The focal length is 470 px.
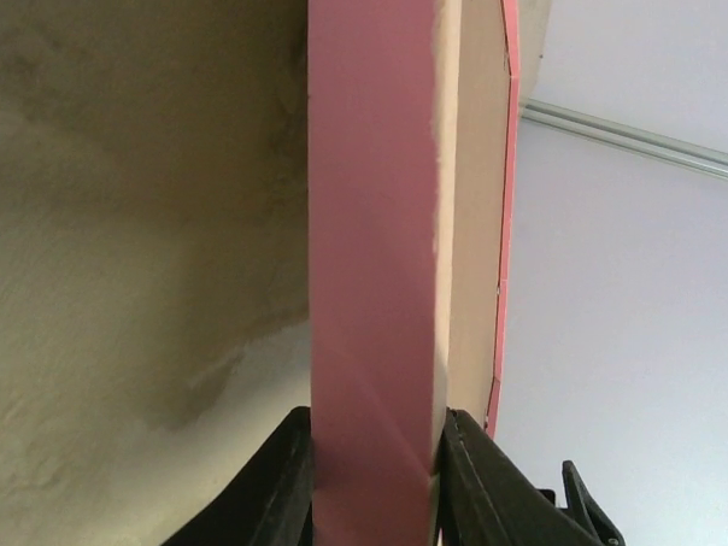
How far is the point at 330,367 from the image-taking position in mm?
73

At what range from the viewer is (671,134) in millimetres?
750

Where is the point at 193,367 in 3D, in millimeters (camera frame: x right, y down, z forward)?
(-61, 34, 171)

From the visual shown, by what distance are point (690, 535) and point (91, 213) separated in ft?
2.926

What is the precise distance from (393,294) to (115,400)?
0.110 metres

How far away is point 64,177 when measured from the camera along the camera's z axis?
0.326ft

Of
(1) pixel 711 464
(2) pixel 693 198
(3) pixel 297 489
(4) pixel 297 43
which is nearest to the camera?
(3) pixel 297 489

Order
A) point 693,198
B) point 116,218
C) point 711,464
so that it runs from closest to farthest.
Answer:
point 116,218 < point 711,464 < point 693,198

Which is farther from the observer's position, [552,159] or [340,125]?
[552,159]

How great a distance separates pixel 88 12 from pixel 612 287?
0.817 m

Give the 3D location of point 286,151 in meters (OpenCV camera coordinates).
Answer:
(-0.028, -0.045, 0.173)

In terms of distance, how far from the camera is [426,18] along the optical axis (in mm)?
61

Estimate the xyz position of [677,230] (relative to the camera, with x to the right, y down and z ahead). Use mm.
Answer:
(513, -69, 751)

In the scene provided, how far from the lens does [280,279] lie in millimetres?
207

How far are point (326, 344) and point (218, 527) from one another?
2.8 centimetres

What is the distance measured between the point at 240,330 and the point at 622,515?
0.767 meters

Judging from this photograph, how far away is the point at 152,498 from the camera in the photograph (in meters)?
0.178

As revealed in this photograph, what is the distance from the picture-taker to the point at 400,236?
0.067 metres

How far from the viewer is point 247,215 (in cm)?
16.6

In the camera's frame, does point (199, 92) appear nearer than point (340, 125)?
No

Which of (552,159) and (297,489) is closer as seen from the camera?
(297,489)

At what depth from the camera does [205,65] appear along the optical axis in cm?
12.2
